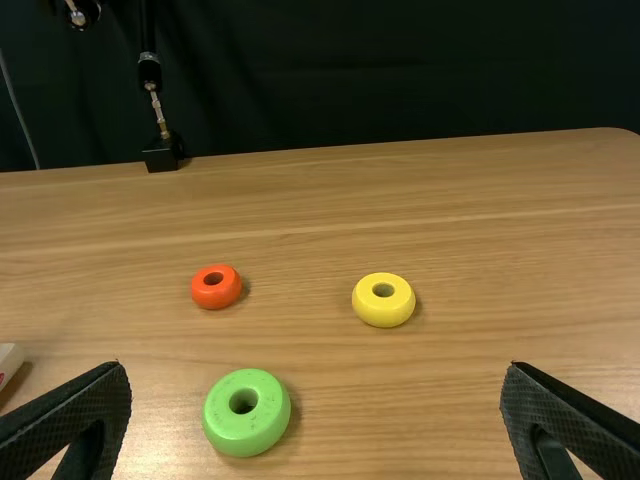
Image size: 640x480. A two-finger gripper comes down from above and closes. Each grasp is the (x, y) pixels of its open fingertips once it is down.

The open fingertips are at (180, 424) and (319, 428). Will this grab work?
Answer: Yes

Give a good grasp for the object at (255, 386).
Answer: [[189, 442], [304, 394]]

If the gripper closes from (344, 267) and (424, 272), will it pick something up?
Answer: No

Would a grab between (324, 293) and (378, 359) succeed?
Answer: No

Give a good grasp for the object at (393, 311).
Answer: [[338, 303], [427, 309]]

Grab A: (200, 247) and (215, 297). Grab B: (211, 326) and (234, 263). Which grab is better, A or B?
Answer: B

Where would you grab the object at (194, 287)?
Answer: [[181, 304], [254, 281]]

